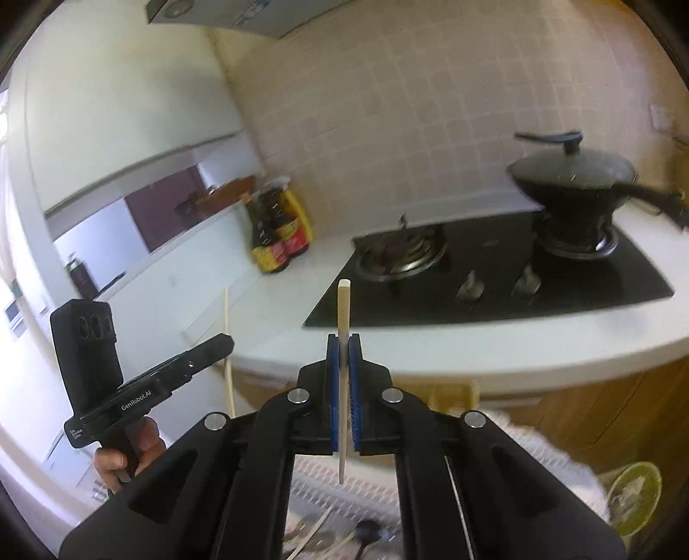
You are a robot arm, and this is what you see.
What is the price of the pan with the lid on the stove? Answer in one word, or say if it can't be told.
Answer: Unknown
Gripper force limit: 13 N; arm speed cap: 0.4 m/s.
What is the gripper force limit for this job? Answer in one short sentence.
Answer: The gripper force limit is 13 N.
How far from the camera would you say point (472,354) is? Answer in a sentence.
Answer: That's 313 mm.
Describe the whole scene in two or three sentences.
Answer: A black gripper holds a thin, light-colored stick upright in front of a kitchen counter. Behind it, a black gas stove has a lidded dark pan on its right burner, and bottles stand in the corner to the left. At the left edge, a hand holds another black gripper device, and utensils are visible below.
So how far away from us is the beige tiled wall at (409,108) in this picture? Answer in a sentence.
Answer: It's 633 mm away.
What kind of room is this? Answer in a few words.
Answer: A home kitchen
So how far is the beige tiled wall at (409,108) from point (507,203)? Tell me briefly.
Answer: Approximately 396 mm.
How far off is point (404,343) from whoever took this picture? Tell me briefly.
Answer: Roughly 383 mm.
